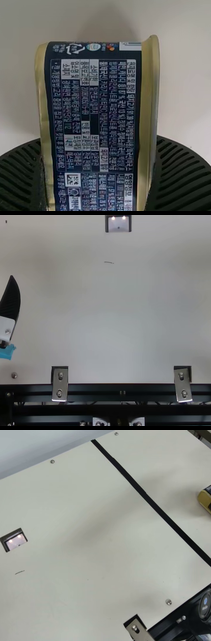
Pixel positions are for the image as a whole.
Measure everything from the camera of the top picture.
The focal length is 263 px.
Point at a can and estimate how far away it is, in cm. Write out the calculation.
Pixel: (96, 124)
Opposite edges: (39, 139), (156, 133)
Size in the image = √((156 - 39)² + (139 - 133)²) = 117 px
True size ≈ 4.7 cm
Distance = focal length · true size / size in the image = 263 · 4.7 / 117 = 10.6 cm
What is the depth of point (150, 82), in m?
0.100
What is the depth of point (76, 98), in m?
0.102
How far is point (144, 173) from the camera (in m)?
0.108
